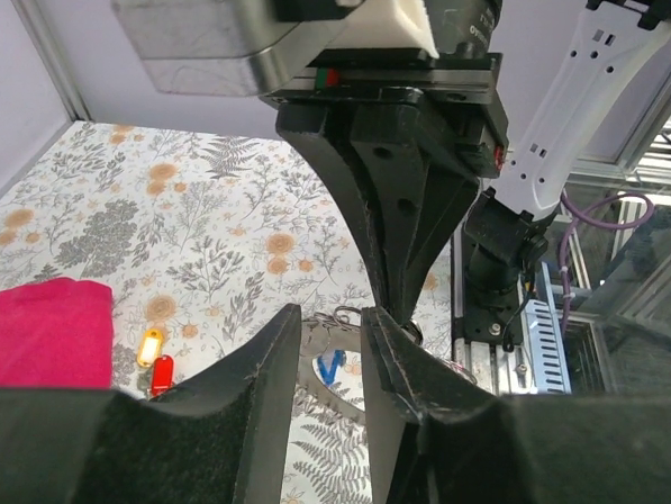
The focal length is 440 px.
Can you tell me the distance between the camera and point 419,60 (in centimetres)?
12.8

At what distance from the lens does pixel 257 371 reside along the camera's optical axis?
0.283 ft

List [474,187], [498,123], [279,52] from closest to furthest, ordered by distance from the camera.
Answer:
[279,52]
[498,123]
[474,187]

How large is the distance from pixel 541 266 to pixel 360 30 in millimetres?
567

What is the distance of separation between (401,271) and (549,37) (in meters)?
0.636

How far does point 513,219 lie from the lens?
46.7cm

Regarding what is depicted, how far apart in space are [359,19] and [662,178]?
82.9 centimetres

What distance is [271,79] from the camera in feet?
0.313

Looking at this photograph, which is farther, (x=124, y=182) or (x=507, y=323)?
(x=124, y=182)

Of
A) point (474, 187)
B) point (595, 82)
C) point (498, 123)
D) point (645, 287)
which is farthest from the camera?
point (645, 287)

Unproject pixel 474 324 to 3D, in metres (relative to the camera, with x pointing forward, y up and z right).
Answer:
(0.534, -0.089, 0.171)

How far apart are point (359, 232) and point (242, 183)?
562mm

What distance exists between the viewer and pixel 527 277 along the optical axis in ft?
1.944

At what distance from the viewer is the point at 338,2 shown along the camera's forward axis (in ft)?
0.309

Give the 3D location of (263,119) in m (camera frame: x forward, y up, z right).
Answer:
(0.824, 0.247, -0.135)

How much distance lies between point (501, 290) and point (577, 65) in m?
0.275

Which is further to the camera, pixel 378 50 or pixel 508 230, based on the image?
pixel 508 230

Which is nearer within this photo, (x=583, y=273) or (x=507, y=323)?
(x=507, y=323)

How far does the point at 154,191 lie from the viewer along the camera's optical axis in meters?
0.703

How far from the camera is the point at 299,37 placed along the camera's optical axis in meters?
0.095

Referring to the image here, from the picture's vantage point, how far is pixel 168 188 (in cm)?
70.8

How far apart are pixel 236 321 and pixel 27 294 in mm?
256

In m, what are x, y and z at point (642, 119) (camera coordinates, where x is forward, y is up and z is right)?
(0.698, 0.213, 0.496)
